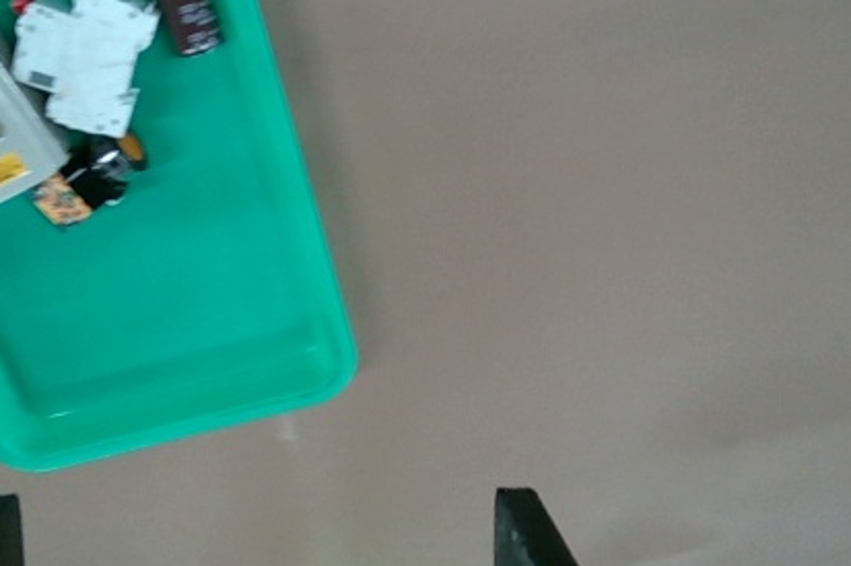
1. Is the green tray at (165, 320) right of the gripper or left of it?
left
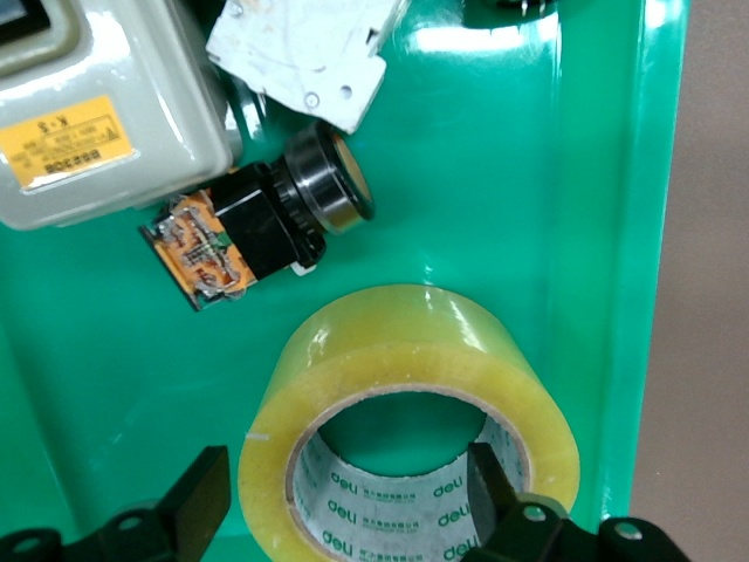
2. Is the green tray at (609, 235) right of the gripper or left of it?
right
